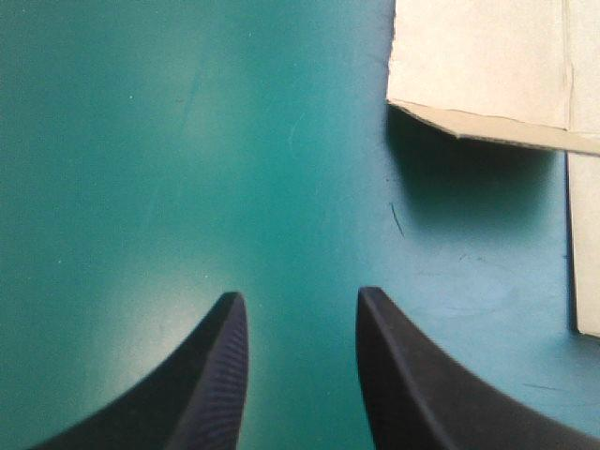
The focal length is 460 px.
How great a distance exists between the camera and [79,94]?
0.306 m

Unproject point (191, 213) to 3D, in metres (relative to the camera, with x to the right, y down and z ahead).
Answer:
(-0.060, 0.007, 0.268)

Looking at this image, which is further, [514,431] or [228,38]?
[228,38]

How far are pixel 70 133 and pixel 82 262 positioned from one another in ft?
0.281

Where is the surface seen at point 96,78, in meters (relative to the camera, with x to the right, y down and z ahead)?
(-0.132, -0.082, 0.308)

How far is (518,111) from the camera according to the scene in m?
0.249

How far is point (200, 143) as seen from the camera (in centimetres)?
28.0

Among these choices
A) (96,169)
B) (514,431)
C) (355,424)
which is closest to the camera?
(514,431)

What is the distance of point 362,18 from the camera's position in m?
0.285

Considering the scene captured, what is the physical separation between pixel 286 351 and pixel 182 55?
0.195 metres

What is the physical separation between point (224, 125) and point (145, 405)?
225mm

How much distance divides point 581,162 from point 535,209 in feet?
0.108

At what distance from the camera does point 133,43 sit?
311mm

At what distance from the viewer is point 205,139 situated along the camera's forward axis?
0.919ft

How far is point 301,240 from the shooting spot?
252mm

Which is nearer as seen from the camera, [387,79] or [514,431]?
[514,431]

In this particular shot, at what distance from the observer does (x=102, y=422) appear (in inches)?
2.61

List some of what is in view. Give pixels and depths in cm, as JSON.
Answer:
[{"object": "box", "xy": [484, 67], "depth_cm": 26.1}]
